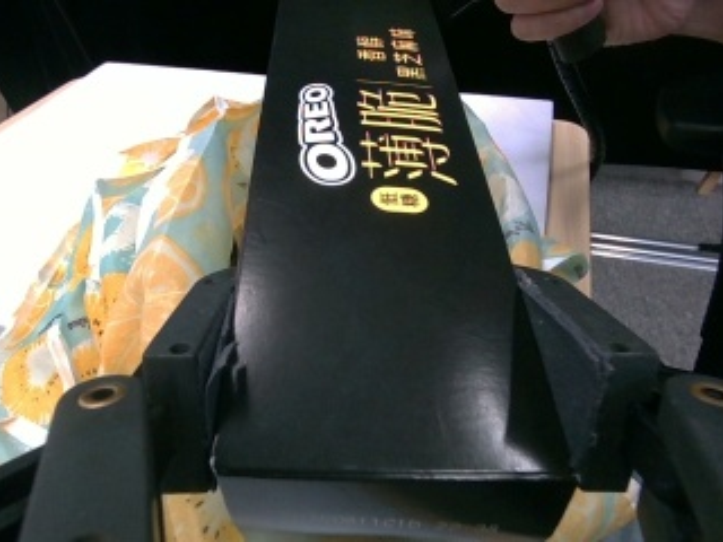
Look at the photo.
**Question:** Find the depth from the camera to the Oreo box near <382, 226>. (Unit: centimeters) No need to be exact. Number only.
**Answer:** 10

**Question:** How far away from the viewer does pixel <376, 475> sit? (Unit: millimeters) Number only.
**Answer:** 70

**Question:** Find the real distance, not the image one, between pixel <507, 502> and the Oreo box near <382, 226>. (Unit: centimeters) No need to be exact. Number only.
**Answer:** 5

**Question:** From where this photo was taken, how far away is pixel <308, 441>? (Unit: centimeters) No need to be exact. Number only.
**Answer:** 7

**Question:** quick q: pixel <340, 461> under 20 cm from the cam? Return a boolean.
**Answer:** true

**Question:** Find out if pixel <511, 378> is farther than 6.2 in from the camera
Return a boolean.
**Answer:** false

